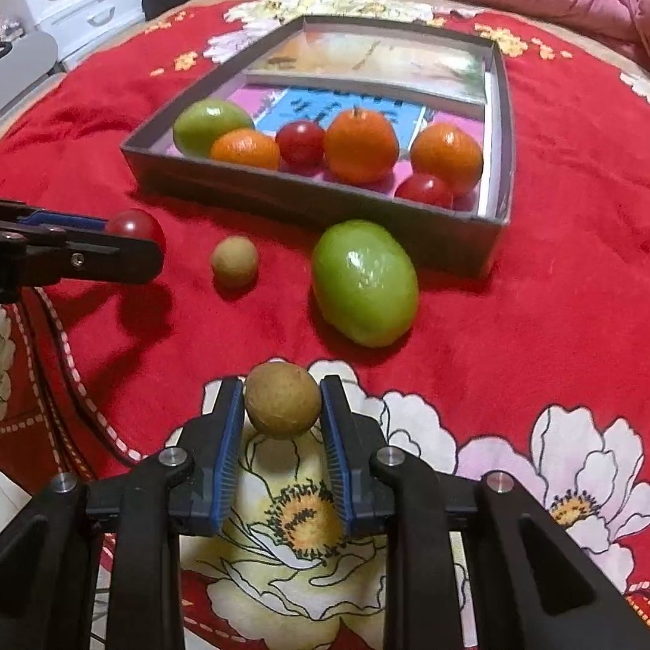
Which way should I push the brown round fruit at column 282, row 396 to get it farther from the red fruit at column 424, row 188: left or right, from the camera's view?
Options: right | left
left
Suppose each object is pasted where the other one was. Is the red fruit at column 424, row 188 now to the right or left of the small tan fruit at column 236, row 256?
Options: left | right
left
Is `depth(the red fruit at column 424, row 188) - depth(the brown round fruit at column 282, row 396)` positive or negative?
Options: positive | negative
positive
